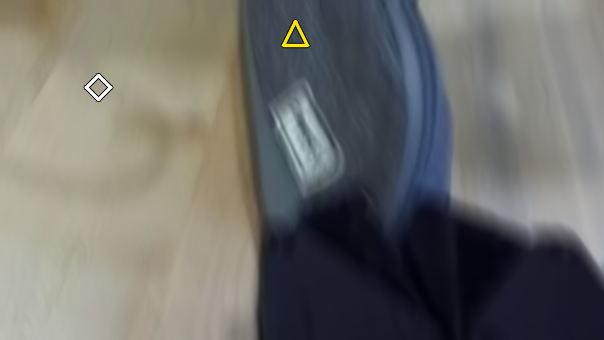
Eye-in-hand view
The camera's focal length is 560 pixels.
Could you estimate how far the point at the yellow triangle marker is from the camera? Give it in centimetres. 23.7
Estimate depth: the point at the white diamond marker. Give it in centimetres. 27.7
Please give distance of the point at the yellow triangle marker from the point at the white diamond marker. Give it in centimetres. 11.0
